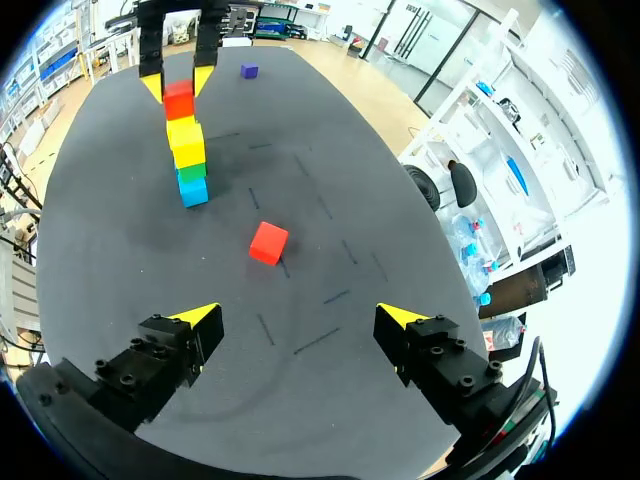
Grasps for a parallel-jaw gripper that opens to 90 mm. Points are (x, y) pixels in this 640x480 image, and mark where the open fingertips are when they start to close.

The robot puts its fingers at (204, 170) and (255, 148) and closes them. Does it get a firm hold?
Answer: No

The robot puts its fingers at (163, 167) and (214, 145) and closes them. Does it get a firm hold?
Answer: Yes

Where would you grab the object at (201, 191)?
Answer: [[154, 127], [213, 109]]

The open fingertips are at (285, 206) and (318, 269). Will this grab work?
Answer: No

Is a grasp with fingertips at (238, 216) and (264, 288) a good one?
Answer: No

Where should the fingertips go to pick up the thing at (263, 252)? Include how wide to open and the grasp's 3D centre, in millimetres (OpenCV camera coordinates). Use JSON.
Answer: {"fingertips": [[245, 238], [289, 256]], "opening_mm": 52, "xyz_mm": [-42, 16, 223]}

